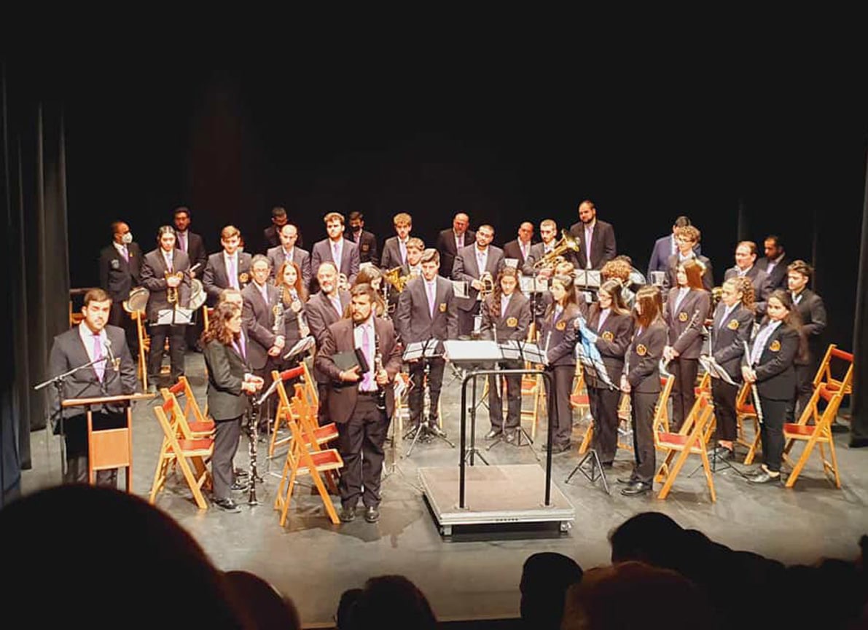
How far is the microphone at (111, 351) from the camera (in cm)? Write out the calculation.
Edges: (106, 335), (117, 371)
Actual size across the line of sight ≈ 27.9 cm
Size in pixels = √((117 - 106)² + (371 - 335)²) = 38 px
Focal length ≈ 990 px
Distance from the camera = focal length × actual size / size in pixels = 990 × 27.9 / 38 = 726.9 cm
